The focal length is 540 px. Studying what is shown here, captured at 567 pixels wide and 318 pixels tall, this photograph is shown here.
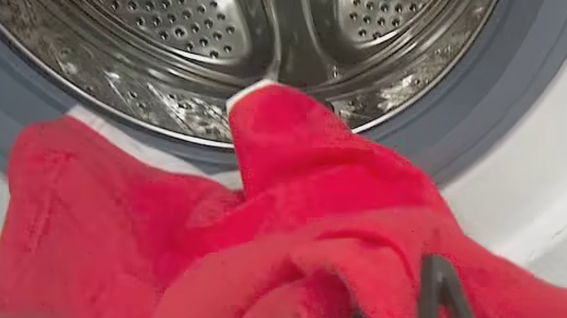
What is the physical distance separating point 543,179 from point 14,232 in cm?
27.3

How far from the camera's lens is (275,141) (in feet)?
0.91

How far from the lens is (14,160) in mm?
273

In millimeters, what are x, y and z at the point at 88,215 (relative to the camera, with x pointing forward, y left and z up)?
(265, 83, -27)

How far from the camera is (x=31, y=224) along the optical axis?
10.20 inches

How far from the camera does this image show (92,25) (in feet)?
2.05

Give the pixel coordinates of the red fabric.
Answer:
(319,224)

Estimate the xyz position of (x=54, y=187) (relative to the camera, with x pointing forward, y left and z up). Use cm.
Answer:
(26.7, 9.7, -1.4)

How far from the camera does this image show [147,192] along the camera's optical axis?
0.929 feet

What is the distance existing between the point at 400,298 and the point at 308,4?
0.57m

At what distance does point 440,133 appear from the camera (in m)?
0.29

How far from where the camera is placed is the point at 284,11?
2.051ft

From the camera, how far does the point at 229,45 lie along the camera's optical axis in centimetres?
64.8
